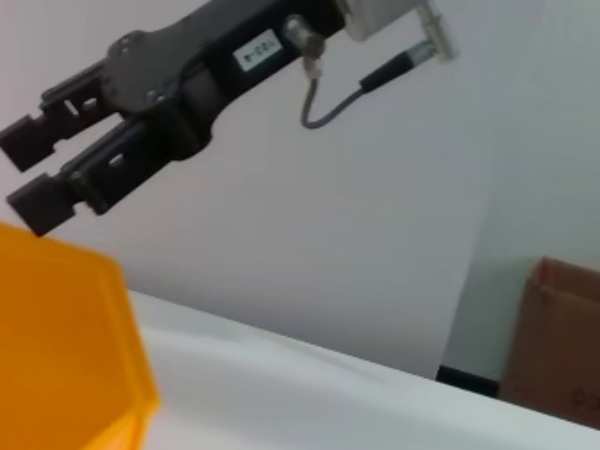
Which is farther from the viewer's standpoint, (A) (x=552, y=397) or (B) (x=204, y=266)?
(A) (x=552, y=397)

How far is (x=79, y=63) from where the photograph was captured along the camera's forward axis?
80.6cm

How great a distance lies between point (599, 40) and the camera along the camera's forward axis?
293.3cm

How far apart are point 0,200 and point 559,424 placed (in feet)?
1.469

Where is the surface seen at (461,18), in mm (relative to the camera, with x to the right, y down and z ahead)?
(115, -146, 778)

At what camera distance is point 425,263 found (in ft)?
2.713

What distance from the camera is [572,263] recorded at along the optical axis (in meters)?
3.075

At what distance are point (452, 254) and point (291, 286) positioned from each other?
0.413 ft

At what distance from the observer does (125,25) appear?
2.613ft

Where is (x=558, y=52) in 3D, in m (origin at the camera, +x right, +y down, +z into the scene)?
(0.698, -0.466, 2.958)

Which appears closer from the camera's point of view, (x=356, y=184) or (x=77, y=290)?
(x=77, y=290)

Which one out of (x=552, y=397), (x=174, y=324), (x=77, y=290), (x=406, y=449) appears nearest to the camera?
(x=77, y=290)

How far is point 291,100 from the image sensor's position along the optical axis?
31.54 inches

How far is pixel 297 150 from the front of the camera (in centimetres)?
81.0

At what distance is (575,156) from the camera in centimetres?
301.5

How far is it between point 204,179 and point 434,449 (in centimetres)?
27.6

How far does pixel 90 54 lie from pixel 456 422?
1.217 ft

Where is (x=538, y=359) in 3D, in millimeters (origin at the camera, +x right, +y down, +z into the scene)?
(602, 341, 2713)

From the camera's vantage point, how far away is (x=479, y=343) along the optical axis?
3178mm

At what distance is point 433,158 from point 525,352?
2.064 metres

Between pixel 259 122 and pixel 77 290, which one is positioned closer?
pixel 77 290

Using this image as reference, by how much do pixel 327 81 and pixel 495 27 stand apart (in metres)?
0.125

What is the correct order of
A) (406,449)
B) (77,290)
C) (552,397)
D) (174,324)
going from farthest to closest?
(552,397) > (174,324) > (406,449) > (77,290)
